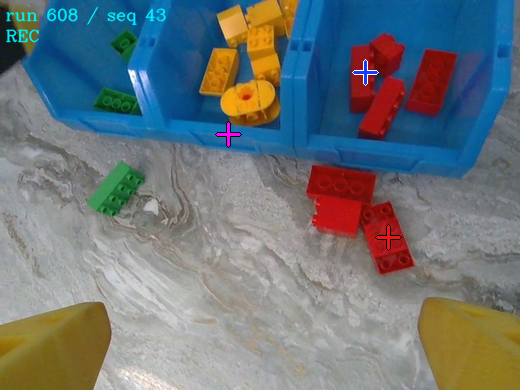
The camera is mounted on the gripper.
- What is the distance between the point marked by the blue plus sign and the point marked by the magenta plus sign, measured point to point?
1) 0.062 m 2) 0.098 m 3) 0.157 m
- 3)
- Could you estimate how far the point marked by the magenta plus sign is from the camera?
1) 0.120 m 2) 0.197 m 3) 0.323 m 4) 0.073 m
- 3)
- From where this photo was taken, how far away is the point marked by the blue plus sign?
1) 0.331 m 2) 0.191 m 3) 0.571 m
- 1)
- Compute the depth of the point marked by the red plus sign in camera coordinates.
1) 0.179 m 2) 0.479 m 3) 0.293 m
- 3)
